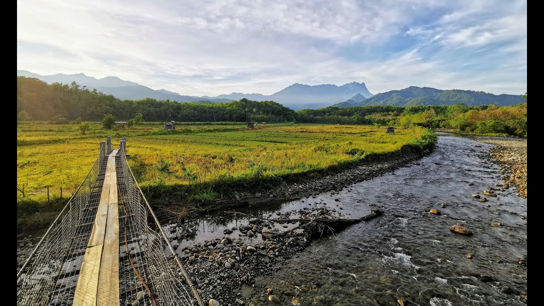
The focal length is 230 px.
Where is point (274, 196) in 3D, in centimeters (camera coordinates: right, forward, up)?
(13, 1305, -248)

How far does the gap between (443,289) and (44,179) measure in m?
18.6

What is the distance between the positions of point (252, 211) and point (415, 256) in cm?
695

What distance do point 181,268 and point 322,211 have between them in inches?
328

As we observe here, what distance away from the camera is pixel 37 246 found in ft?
13.9

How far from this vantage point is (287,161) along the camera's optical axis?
17953 millimetres

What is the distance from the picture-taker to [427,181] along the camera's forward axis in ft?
55.0

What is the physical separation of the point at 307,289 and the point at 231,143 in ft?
83.3

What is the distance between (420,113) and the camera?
75.7 meters

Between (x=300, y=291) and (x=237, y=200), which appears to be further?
(x=237, y=200)

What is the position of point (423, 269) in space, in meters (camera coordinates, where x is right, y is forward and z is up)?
(4.94, 7.53, -3.80)

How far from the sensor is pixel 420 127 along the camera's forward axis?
165 ft

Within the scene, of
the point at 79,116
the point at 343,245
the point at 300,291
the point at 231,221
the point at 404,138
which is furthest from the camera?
the point at 79,116

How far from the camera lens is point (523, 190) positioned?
566 inches

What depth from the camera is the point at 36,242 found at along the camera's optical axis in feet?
26.0

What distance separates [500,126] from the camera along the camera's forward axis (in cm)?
4747

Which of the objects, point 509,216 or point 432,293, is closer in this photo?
point 432,293

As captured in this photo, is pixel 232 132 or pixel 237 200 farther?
pixel 232 132

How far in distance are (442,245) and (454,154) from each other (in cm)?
2392

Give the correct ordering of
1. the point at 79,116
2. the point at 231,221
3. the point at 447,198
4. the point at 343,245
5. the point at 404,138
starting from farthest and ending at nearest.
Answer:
the point at 79,116 > the point at 404,138 > the point at 447,198 > the point at 231,221 > the point at 343,245

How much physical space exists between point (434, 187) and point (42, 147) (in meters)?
36.1

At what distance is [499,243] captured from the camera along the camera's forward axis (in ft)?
28.9

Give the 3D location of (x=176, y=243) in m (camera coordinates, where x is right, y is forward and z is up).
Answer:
(-3.58, 8.64, -3.37)
